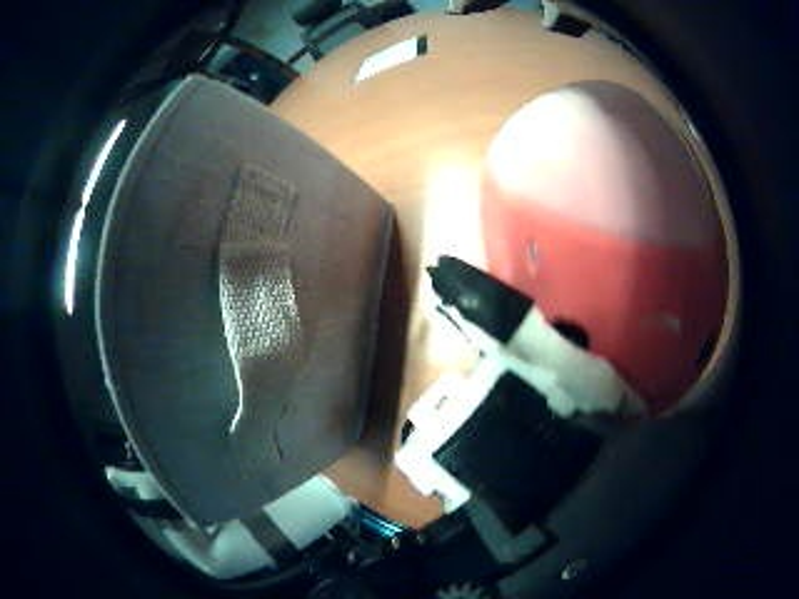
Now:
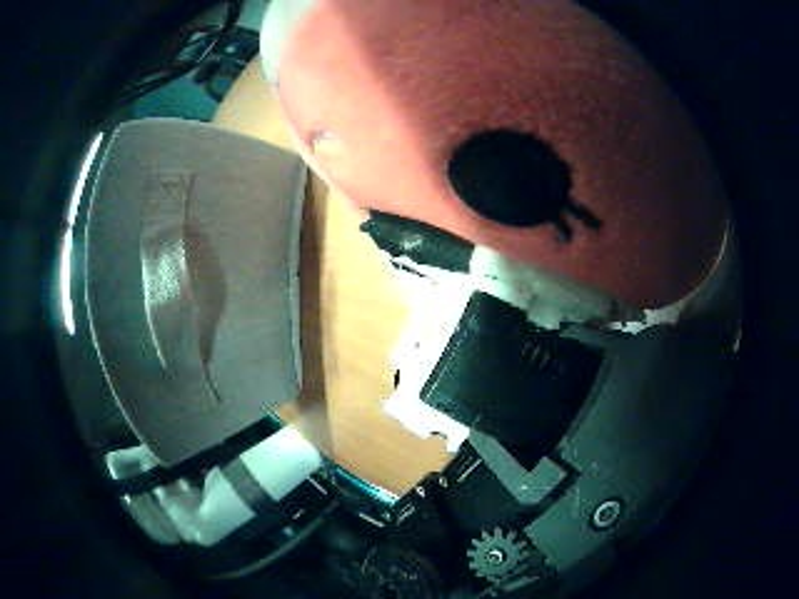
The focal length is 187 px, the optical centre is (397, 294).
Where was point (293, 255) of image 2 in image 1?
[376, 300]
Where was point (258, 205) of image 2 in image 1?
[355, 243]
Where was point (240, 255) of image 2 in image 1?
[334, 295]
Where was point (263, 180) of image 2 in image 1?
[361, 217]
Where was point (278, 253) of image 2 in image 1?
[365, 296]
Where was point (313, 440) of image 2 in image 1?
[353, 492]
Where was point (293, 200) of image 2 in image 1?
[382, 243]
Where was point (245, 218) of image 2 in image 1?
[343, 254]
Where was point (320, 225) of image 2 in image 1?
[412, 273]
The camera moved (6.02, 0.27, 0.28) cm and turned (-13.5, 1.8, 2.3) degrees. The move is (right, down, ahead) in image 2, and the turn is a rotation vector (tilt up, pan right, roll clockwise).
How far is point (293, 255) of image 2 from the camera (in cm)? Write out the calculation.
In image 1: (376, 300)
Lens distortion: too large to triangulate
Estimated depth ≈ 13.3 cm
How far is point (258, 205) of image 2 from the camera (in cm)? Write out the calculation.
In image 1: (355, 243)
Lens distortion: too large to triangulate
Estimated depth ≈ 9.8 cm
